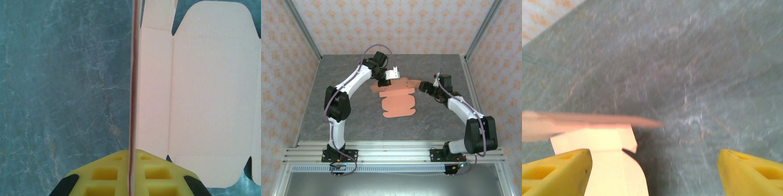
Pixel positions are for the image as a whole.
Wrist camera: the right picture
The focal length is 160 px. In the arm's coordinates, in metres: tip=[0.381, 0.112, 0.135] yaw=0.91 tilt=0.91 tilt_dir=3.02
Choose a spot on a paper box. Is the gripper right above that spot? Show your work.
Paper box: pixel (603, 159)
Where the gripper would land: (710, 150)
Offset right in the image: about -0.142 m
Offset up in the image: about -0.014 m
Image right, in the arm's axes = (cos(yaw), sin(yaw)) = (cos(0.91), sin(0.91)) = (0.614, 0.790)
Image up, in the arm's axes = (-sin(yaw), cos(yaw)) = (-0.790, 0.614)
Move = offset right * image right + offset up * image up = -0.142 * (0.614, 0.790) + (-0.014) * (-0.790, 0.614) = (-0.076, -0.121) m
Goal = tip + move = (0.381, 0.112) + (-0.076, -0.121) = (0.305, -0.009) m
Length of the move = sqrt((-0.076)^2 + (-0.121)^2) = 0.143 m
Lined up (within 0.02 m)? 0.143 >= 0.02, so no
